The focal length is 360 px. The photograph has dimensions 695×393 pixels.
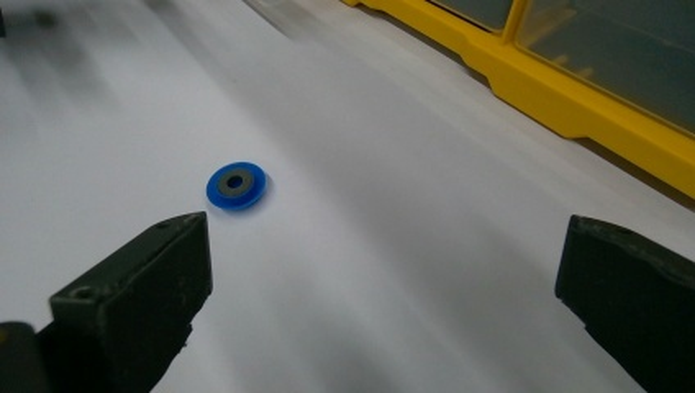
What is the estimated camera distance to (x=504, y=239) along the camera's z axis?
15.9 cm

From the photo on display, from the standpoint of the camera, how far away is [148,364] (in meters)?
0.065

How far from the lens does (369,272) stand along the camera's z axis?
15.4 centimetres

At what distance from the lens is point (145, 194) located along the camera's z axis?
0.186 metres

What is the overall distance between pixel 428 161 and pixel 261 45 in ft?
0.519

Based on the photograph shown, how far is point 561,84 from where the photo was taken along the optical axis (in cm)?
18.6

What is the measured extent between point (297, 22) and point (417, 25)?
0.094 metres

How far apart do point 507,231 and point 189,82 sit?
0.217 meters

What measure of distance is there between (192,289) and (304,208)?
0.097 m

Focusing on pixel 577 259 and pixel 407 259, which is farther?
pixel 407 259

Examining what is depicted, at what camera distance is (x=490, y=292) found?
14.6cm

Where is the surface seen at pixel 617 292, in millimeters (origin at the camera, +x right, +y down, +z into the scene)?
(56, 20, 74)

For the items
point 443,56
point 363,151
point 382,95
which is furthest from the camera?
point 443,56

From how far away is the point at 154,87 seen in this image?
239mm

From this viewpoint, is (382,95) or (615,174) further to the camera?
(382,95)

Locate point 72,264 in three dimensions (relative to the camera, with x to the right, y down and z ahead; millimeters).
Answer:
(-128, 32, 165)

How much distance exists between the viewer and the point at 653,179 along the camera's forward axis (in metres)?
0.174
